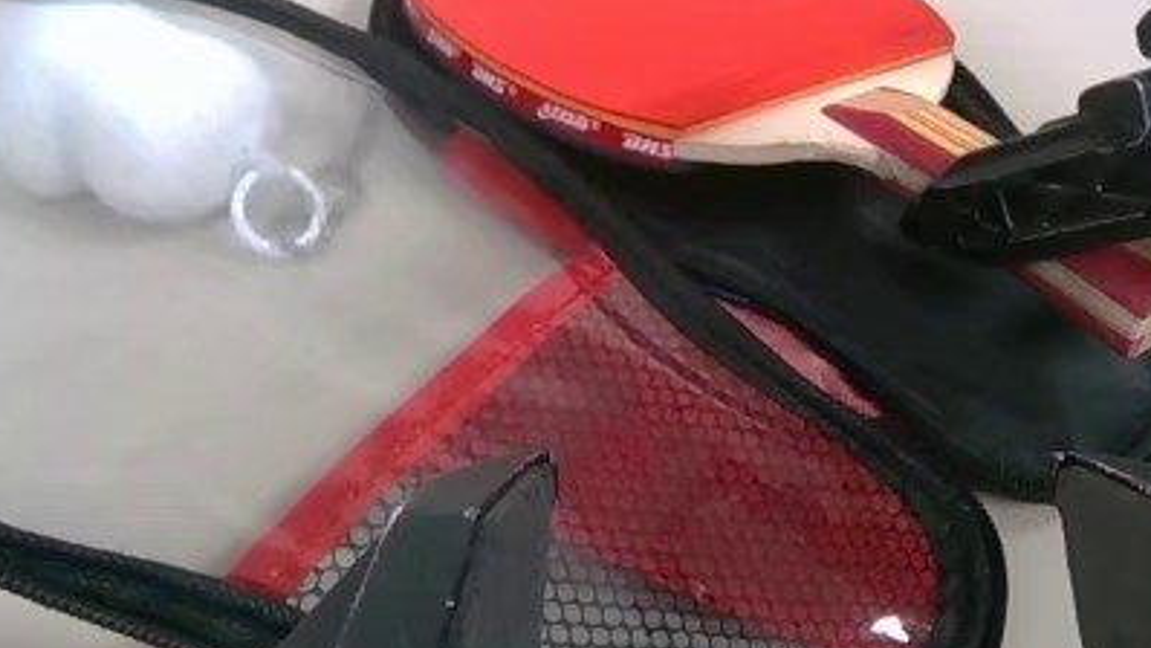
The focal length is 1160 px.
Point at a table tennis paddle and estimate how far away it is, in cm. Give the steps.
Position in the image: (608, 53)
Edges: (406, 2), (952, 62)
Size in the image = sqrt((952 - 406)^2 + (62 - 2)^2) = 549 px
Actual size: about 15.4 cm
Distance from the camera = focal length * actual size / size in the image = 1160 * 15.4 / 549 = 32.5 cm
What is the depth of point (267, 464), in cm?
22.6
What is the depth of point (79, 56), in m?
0.258
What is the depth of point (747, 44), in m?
0.318
